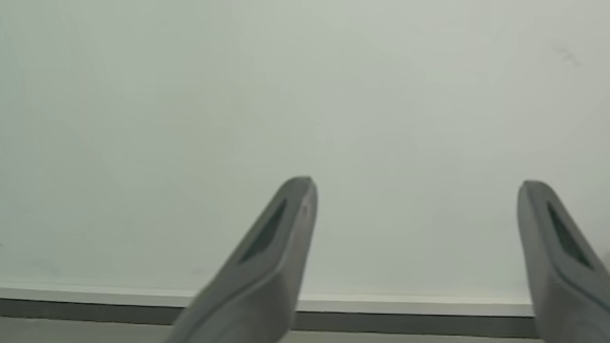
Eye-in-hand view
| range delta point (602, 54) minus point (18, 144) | -311 millimetres |
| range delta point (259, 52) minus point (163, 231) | -174 millimetres |
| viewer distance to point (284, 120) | 697 millimetres |
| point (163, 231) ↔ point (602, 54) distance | 664 millimetres |
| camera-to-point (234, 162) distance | 748 millimetres |
